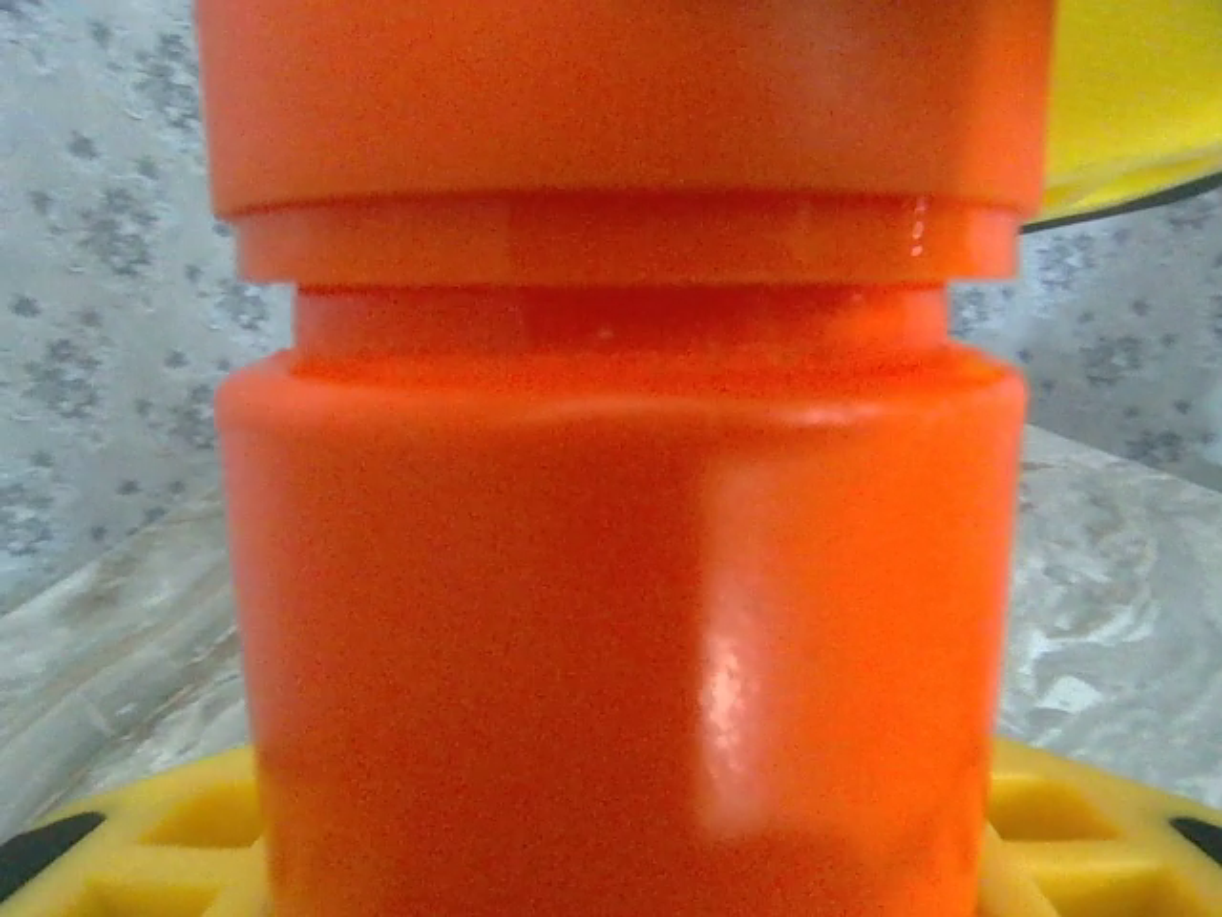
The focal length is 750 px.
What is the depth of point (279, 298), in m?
0.513
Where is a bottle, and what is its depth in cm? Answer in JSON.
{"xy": [611, 572], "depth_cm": 4.3}
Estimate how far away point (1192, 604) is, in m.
0.440
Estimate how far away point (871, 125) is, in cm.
4.1
